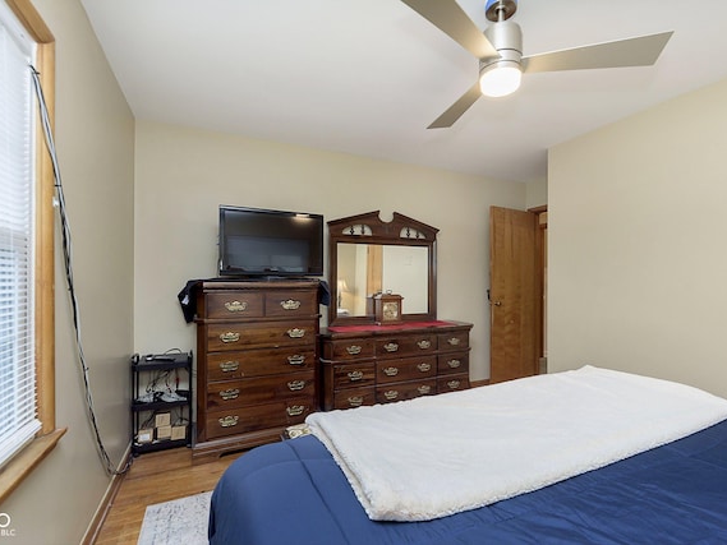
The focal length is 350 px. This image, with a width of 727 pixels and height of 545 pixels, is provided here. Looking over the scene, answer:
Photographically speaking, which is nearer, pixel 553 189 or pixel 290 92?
pixel 290 92

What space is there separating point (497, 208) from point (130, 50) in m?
3.56

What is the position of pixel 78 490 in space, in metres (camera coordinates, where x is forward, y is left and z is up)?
(1.54, 1.24, -0.95)

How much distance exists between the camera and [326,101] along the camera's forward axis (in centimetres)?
247

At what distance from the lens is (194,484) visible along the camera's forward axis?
223 cm

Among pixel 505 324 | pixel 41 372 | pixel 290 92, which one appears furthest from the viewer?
pixel 505 324

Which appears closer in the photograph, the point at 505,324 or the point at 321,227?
the point at 321,227

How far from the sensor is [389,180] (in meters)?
3.71

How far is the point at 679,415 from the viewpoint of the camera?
1376mm

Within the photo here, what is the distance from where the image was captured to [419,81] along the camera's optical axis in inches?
86.6

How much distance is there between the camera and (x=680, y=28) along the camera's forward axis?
67.5 inches

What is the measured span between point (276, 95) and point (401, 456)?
2.34 m

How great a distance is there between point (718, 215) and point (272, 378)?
3.22 metres

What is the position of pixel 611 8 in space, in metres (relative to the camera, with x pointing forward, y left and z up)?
(1.56, -1.14, 1.22)

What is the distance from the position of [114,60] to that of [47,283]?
5.09 feet

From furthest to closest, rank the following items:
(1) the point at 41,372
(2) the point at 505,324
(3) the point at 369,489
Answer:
(2) the point at 505,324 > (1) the point at 41,372 > (3) the point at 369,489

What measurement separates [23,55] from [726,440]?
2783 mm

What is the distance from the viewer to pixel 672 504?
0.90 meters

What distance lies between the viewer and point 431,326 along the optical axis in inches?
132

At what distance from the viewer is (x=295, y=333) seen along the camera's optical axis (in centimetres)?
269

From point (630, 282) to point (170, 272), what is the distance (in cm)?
367

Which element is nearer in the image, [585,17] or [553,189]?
[585,17]

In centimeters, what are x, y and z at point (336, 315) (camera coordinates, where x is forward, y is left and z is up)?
(336, 25, -42)
